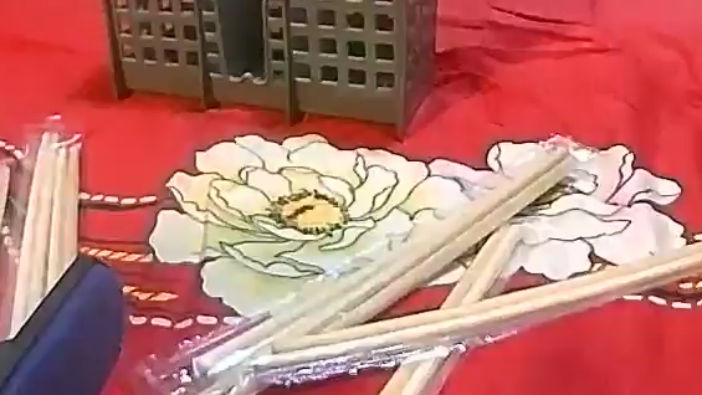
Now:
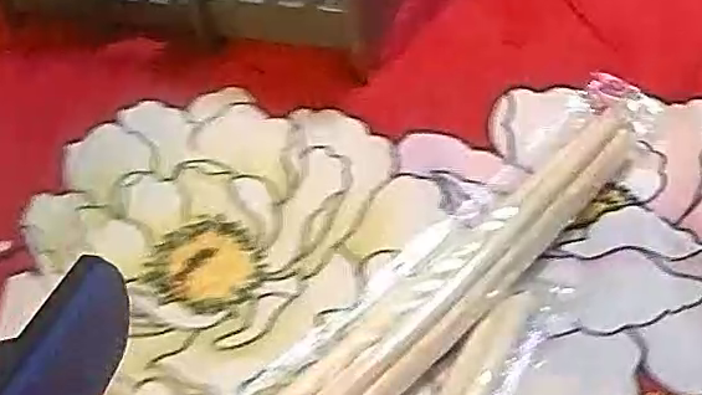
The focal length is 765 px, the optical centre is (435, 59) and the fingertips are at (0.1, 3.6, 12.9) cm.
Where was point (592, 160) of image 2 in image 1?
[552, 167]
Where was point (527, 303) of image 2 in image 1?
[517, 230]
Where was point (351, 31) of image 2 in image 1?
[397, 107]
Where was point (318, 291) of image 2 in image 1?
[385, 226]
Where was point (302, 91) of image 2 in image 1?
[361, 140]
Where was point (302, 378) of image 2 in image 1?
[382, 258]
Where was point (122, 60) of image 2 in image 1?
[223, 117]
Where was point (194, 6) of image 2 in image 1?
[285, 86]
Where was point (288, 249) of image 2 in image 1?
[363, 208]
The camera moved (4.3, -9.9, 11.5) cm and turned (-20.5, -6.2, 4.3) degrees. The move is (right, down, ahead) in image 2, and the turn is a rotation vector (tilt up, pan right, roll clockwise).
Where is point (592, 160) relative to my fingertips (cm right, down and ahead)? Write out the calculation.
Same point in image 1: (552, 167)
Lens distortion: small
With the camera's turn undone = (552, 167) rotated by (20.5, 6.2, -4.3) degrees = (639, -124)
Shift in y = -124 − 160 = -284 px
Pixels from centre = -124 − 59 = -183 px
Depth = (focal length × move down − pixels from centre × move ahead) ÷ shift = (765 × (-9.9) − (-183) × 11.5) ÷ (-284) = (-7573.5 − (-2104.5)) ÷ (-284) = -5469 ÷ (-284) = 19.3 cm
Right of the camera = (x − centre x) × depth ÷ focal length = (592 − 435) × 19.3 ÷ 765 = 4.0 cm
Down from the camera = (y − centre y) × depth ÷ focal length = (160 − 59) × 19.3 ÷ 765 = 2.5 cm
Offset = (right, down, depth) − fingertips = (4.0, 2.5, 19.3) − (0.1, 3.6, 12.9) = (3.9, -1.1, 6.4) cm
Would the fingertips close on that exact spot? no
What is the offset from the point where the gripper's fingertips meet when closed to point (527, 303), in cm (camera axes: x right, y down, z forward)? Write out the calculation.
Same point in image 1: (517, 230)
Lens distortion: small
With the camera's turn undone = (517, 230) rotated by (20.5, 6.2, -4.3) degrees = (604, -56)
Shift in y = -56 − 303 = -359 px
Pixels from centre = -56 − 59 = -115 px
Depth = (focal length × move down − pixels from centre × move ahead) ÷ shift = (765 × (-9.9) − (-115) × 11.5) ÷ (-359) = (-7573.5 − (-1322.5)) ÷ (-359) = -6251 ÷ (-359) = 17.4 cm
Right of the camera ≈ 2.2 cm
Down from the camera ≈ 5.8 cm
Offset = (right, down, depth) − fingertips = (2.2, 5.8, 17.4) − (0.1, 3.6, 12.9) = (2.1, 2.2, 4.5) cm
Would the fingertips close on that exact spot? no
